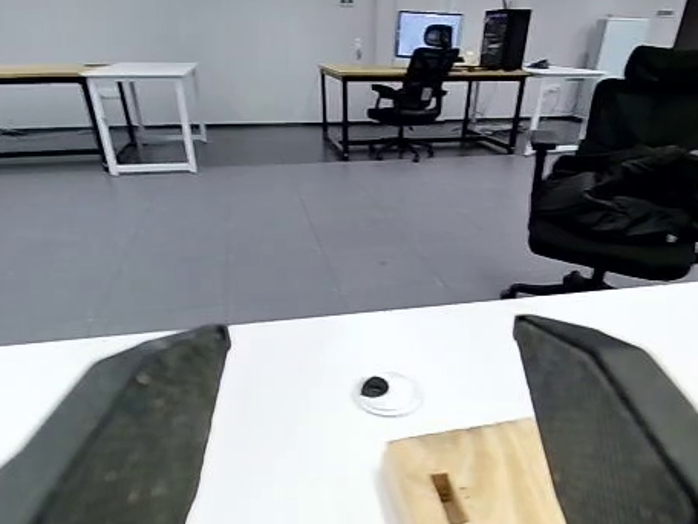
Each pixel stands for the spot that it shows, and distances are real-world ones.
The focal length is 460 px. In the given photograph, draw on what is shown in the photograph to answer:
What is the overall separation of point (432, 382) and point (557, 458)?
34.6 centimetres

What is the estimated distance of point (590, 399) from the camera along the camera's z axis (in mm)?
67

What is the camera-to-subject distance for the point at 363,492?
0.970 feet

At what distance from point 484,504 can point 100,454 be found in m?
0.273

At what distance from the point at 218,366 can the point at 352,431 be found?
285mm

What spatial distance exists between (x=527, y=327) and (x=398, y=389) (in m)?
0.324

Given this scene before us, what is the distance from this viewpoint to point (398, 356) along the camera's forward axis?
1.456 feet

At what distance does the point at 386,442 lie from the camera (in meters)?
0.341

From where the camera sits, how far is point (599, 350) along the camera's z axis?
70 mm

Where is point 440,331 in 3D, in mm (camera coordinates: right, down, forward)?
(96, 74, 483)

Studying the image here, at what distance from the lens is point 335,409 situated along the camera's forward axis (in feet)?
1.237

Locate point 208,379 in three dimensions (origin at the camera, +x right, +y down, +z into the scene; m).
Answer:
(-0.027, 0.023, 0.088)

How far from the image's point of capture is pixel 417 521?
0.262 meters

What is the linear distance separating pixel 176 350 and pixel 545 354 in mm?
66

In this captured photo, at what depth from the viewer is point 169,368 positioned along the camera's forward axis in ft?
0.242

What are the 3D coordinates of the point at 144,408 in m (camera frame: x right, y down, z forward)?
(-0.030, 0.021, 0.065)

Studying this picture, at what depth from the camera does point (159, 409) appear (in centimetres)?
6.8
